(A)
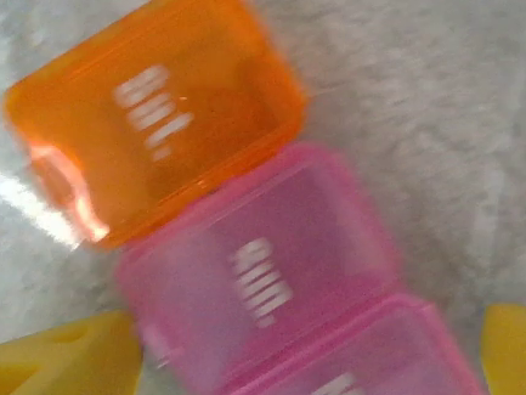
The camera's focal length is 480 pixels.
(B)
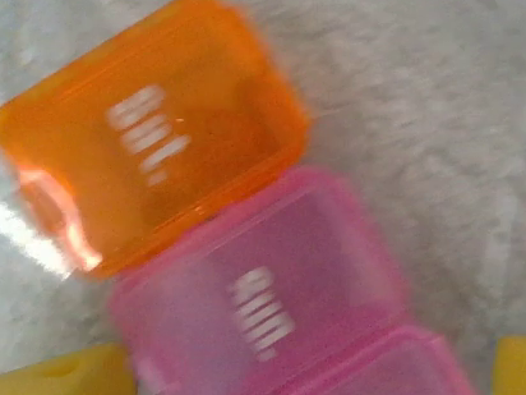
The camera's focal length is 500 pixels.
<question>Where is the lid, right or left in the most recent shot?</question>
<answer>left</answer>
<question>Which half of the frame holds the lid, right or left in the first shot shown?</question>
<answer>left</answer>
